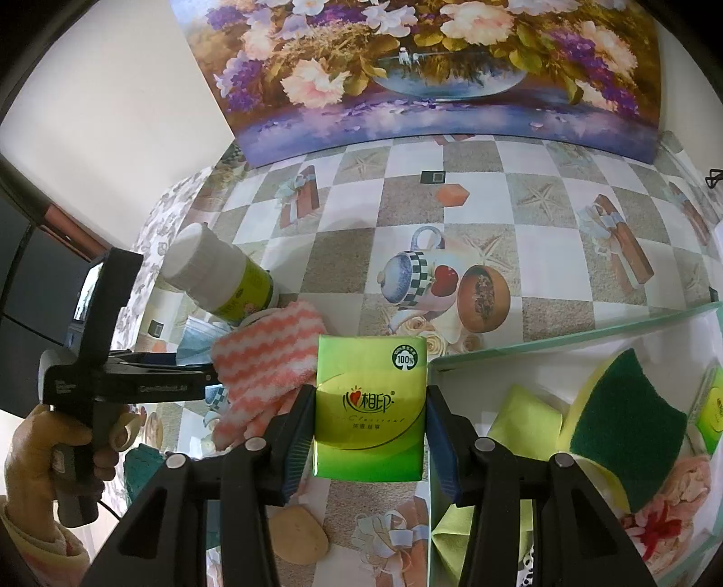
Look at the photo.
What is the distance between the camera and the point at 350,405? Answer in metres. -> Approx. 0.103 metres.
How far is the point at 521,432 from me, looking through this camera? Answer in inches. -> Approx. 5.2 inches.
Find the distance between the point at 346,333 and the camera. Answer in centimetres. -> Approx. 21.1 centimetres.
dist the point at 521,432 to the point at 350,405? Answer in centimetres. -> Approx. 10.6 centimetres.
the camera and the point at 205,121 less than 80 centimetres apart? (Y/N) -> Y.
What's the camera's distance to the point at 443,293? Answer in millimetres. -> Approx. 197 millimetres.
